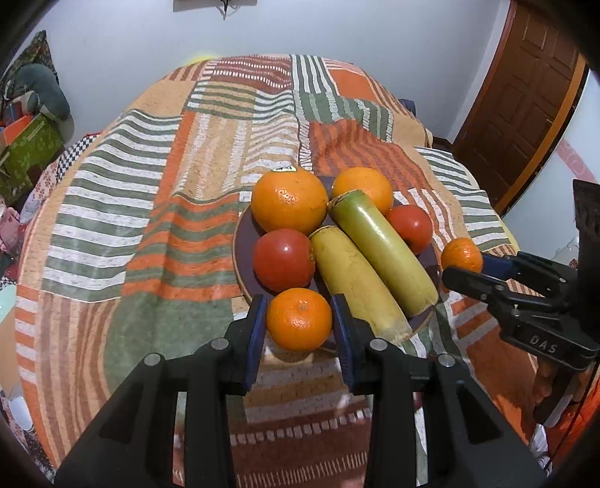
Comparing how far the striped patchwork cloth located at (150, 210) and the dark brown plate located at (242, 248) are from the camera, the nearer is the dark brown plate.
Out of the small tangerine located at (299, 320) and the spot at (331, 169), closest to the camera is the small tangerine located at (299, 320).
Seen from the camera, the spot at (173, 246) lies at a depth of 184 millimeters.
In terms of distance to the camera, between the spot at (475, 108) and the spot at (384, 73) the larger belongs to the spot at (475, 108).
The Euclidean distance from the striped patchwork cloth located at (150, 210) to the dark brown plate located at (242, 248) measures 129 millimeters.
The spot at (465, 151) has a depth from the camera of 1579 millimeters.
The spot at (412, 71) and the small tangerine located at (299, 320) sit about 1767 millimeters from each other.
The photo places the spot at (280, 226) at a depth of 179 millimeters.
